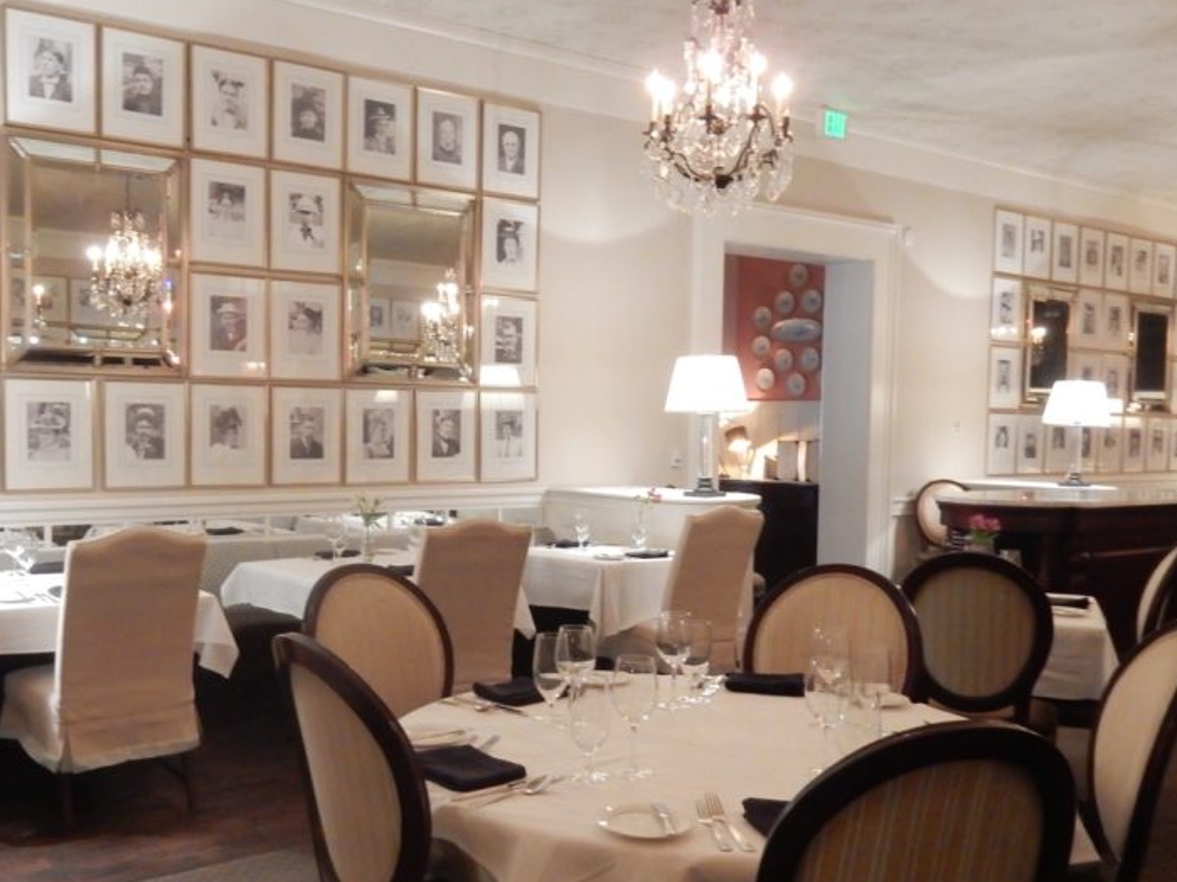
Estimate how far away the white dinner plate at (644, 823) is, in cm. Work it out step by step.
Endpoints: (597, 820), (691, 824)
Real size ≈ 14.5 cm
Size in pixels = sqrt((691 - 597)^2 + (824 - 820)^2) = 94 px
Focal length ≈ 1160 px
Distance = focal length * real size / size in pixels = 1160 * 14.5 / 94 = 178.9 cm
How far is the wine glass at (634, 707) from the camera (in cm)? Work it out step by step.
Endpoints: (634, 652), (634, 777)
Real size ≈ 21.9 cm
Size in pixels = 777 - 652 = 125 px
Distance = focal length * real size / size in pixels = 1160 * 21.9 / 125 = 203.2 cm
